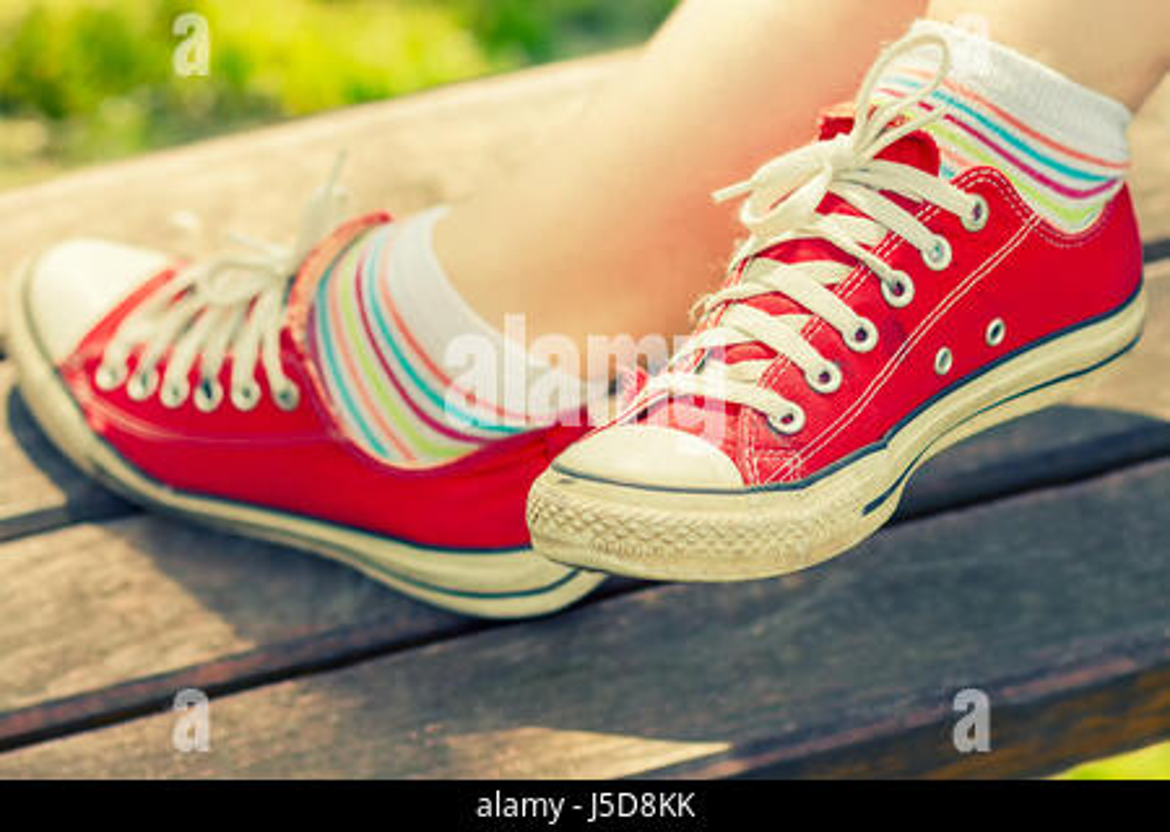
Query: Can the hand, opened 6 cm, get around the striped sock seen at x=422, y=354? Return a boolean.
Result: false
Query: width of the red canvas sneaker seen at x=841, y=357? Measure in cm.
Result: around 11.2 cm
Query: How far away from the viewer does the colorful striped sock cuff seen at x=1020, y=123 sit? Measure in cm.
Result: around 69.6 cm
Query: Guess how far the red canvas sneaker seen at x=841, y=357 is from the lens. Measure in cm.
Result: around 68.8 cm
